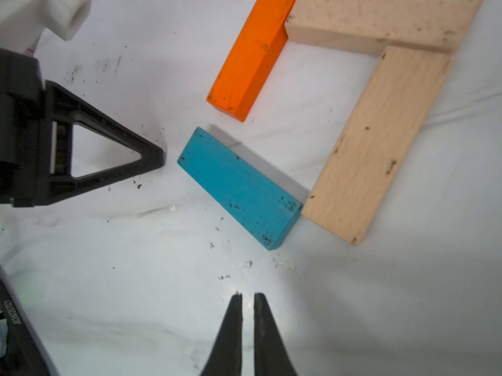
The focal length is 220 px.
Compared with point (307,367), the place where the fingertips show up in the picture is higher.
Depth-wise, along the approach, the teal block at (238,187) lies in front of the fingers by 2 inches.
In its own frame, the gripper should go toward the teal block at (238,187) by 0 inches left and 1 inch up.
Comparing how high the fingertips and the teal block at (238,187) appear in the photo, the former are lower.
